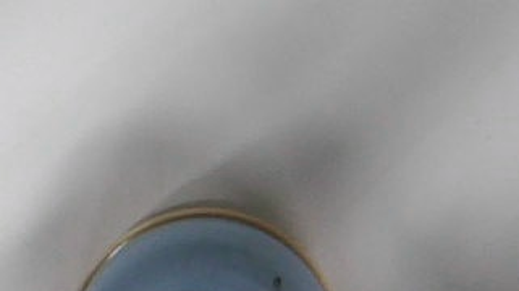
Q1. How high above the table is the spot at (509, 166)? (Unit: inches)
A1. 0.0

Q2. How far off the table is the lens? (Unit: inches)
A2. 7.4

